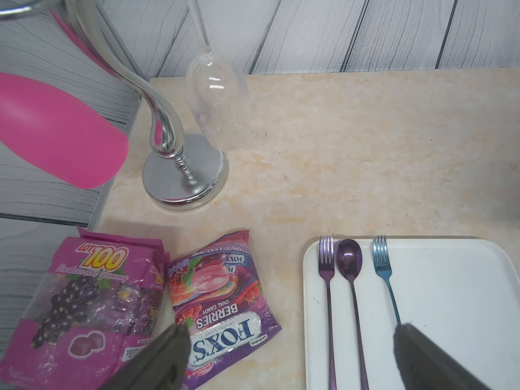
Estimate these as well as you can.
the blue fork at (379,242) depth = 33.0 centimetres.
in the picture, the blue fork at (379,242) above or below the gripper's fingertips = Above.
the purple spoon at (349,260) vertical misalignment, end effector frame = Down 11.9 centimetres.
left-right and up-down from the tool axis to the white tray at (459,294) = Right 24.8 centimetres, down 15.4 centimetres.
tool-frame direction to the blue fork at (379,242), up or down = Down.
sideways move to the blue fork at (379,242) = Right 14.6 centimetres.
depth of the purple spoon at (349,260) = 31.1 centimetres.
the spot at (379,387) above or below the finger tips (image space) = Below.
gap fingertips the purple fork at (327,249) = 23.7 centimetres.
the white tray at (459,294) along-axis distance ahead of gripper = 15.8 centimetres.
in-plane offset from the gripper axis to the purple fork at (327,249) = Right 6.6 centimetres, down 11.3 centimetres.
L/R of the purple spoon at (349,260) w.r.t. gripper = Right.
